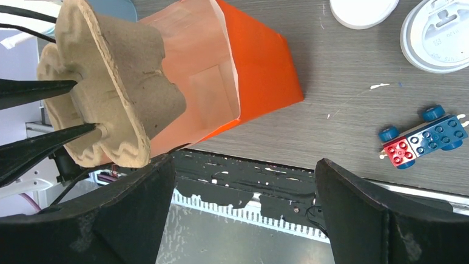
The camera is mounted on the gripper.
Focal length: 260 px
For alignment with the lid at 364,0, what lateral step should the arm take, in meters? Maybe 0.168 meters to the right.
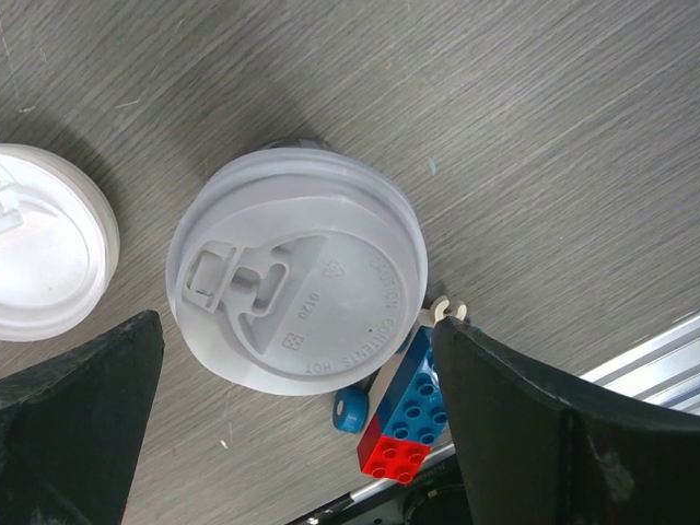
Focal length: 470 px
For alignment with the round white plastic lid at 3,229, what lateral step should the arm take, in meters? Maybe 0.137 meters to the left.
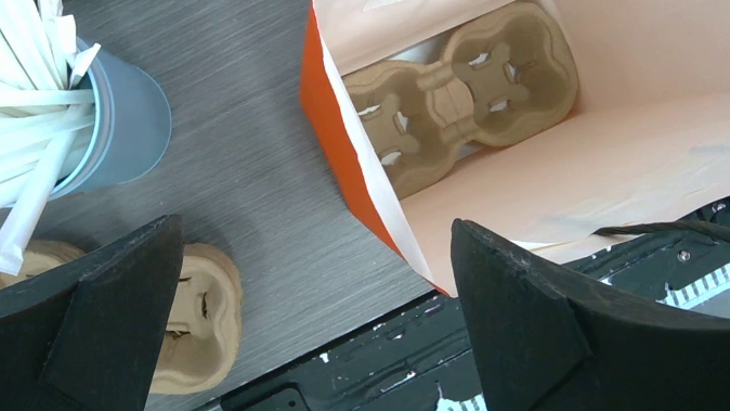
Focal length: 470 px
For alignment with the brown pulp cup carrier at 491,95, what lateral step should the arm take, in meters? Maybe 0.152 meters to the right.
